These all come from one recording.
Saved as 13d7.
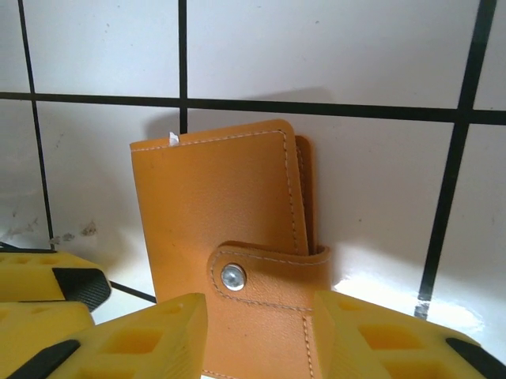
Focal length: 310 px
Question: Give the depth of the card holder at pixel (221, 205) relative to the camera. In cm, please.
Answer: 11.0

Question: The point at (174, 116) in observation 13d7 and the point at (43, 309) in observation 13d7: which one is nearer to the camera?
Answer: point at (43, 309) in observation 13d7

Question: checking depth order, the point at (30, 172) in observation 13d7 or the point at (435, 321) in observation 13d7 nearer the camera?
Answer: point at (435, 321) in observation 13d7

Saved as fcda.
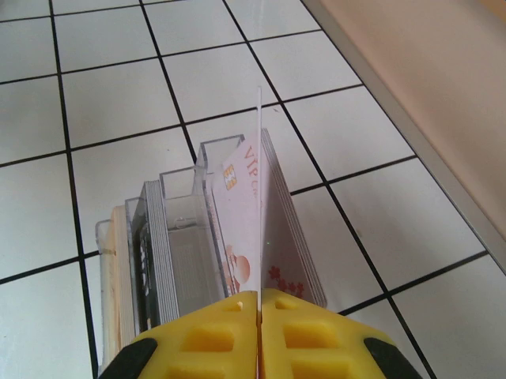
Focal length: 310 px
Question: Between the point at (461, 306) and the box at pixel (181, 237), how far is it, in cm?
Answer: 20.9

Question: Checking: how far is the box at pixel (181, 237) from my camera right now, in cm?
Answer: 16.1

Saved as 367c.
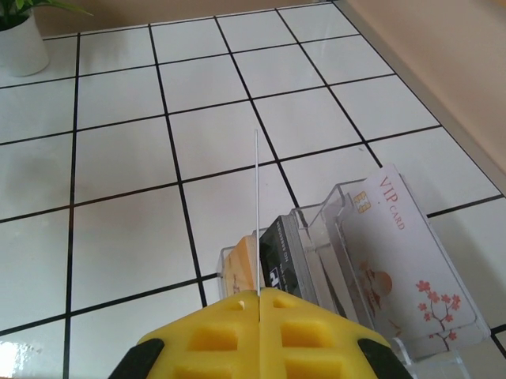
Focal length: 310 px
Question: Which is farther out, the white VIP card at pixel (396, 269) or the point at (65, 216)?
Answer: point at (65, 216)

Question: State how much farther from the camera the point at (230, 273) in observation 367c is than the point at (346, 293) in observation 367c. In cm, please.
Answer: 5.4

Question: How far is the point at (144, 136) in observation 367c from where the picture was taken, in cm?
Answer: 33.5

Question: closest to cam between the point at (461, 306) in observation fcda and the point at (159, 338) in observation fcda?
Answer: point at (159, 338) in observation fcda

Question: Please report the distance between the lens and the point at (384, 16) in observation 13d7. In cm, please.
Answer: 9.3

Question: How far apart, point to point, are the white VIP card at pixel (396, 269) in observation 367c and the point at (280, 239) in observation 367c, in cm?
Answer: 6.7

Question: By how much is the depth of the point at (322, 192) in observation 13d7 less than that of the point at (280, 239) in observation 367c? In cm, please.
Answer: 8.2

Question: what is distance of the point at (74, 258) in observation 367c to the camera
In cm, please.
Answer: 25.7

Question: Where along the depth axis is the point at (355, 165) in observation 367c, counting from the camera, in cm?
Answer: 31.8

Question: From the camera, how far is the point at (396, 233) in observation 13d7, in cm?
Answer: 10.6

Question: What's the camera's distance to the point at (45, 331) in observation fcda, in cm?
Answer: 19.7

